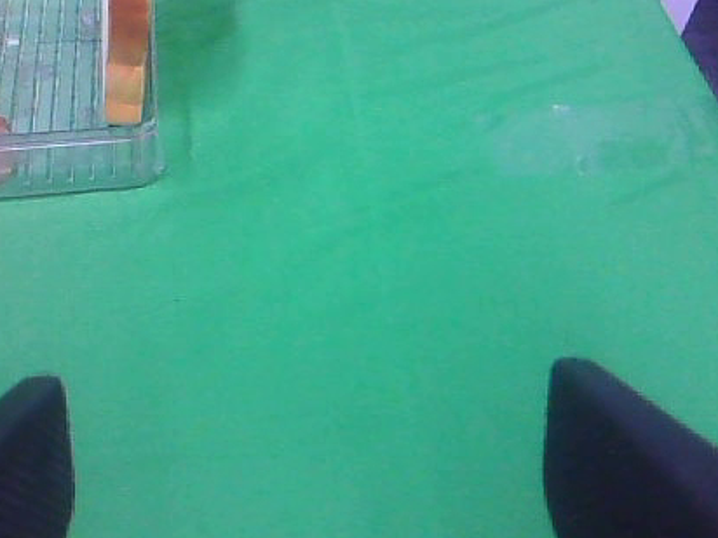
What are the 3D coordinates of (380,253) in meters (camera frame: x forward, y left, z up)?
(0.425, -0.011, 0.008)

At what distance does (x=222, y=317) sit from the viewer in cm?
39.9

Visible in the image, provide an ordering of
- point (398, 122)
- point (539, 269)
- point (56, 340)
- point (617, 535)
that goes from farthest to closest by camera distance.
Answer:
point (398, 122), point (539, 269), point (56, 340), point (617, 535)

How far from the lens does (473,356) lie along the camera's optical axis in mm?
397

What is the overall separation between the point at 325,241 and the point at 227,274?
0.051 m

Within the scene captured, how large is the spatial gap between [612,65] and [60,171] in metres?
0.319

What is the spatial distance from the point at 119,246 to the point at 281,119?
117 millimetres

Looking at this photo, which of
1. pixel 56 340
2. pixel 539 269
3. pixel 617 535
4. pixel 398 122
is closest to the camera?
pixel 617 535

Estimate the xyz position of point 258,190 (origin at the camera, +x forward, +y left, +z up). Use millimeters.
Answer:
(443, 51, 40)

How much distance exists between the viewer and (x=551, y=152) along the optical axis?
1.548ft

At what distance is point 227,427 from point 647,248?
0.221 m

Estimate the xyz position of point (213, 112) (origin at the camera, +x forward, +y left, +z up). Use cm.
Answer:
(47.2, 8.0, 8.7)

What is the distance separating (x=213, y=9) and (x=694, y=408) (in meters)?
0.344

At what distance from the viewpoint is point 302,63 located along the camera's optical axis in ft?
1.639

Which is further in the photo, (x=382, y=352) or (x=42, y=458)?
(x=382, y=352)

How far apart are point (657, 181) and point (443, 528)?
0.726 ft

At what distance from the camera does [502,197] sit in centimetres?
45.1

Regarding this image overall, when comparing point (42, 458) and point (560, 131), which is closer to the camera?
point (42, 458)

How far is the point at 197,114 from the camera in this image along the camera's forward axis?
470 mm

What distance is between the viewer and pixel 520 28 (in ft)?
1.737

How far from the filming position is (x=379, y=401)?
381 mm

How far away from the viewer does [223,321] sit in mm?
398

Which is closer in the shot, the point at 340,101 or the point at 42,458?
the point at 42,458
